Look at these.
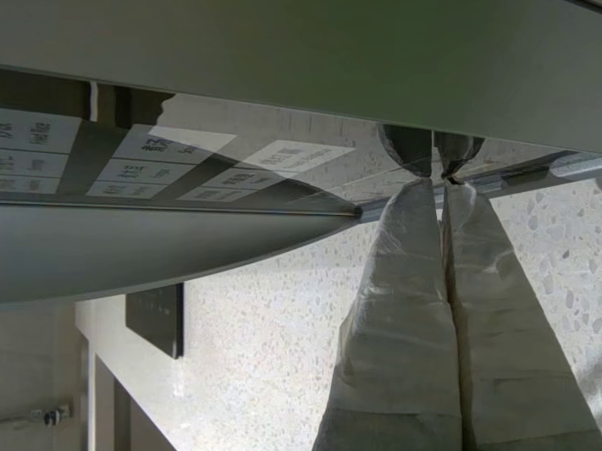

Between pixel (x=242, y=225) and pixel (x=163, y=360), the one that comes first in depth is pixel (x=242, y=225).
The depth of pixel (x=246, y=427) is 14.7 inches.
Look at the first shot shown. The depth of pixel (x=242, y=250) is 6.5 inches.
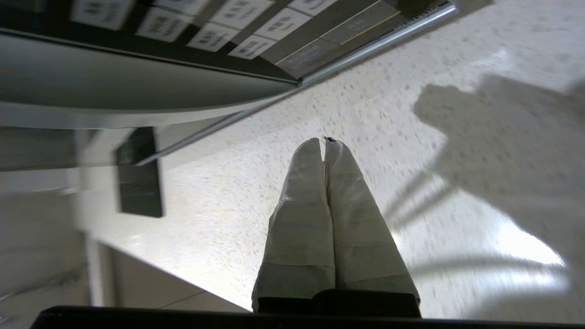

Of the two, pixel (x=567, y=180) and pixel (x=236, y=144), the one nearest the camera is pixel (x=567, y=180).
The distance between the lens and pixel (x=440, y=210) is 6.3 inches.
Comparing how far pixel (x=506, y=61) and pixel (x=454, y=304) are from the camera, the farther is pixel (x=454, y=304).
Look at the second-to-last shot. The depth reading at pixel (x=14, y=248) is 5.6 inches.
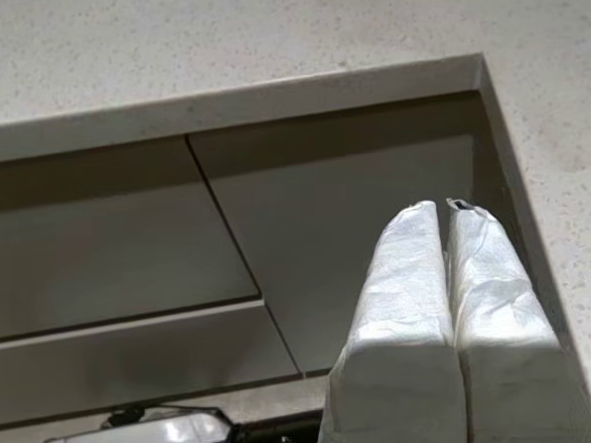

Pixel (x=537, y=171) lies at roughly 15.2 inches from the camera.
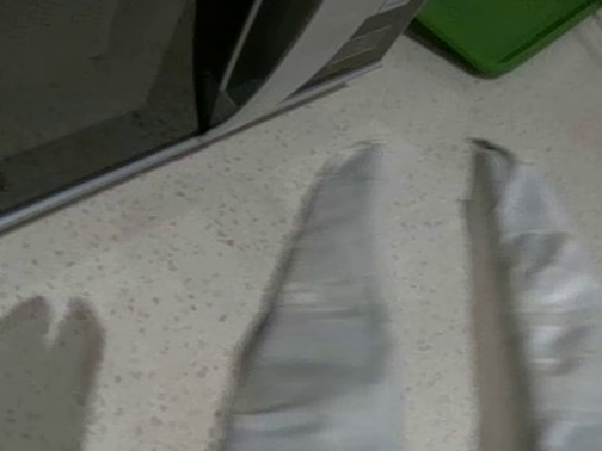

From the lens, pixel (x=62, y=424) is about 11.4 inches away.
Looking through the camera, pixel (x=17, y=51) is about 8.3 inches away.
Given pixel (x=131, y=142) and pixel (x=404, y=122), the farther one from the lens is pixel (x=404, y=122).
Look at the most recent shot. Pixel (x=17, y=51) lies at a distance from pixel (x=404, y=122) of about 10.3 inches.
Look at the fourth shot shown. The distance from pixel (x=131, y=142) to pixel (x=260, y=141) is 4.3 inches.
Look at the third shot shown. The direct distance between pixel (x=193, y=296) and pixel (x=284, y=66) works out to 14.4 inches.
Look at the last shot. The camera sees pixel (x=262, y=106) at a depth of 12.4 inches.
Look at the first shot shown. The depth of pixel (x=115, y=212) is 5.9 inches.
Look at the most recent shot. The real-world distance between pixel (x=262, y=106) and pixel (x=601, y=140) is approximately 11.2 inches.
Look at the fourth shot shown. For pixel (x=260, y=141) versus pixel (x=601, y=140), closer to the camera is pixel (x=260, y=141).
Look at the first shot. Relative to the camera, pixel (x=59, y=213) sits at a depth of 5.8 inches.
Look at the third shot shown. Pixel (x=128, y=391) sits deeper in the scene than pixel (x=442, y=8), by 21.8 inches.
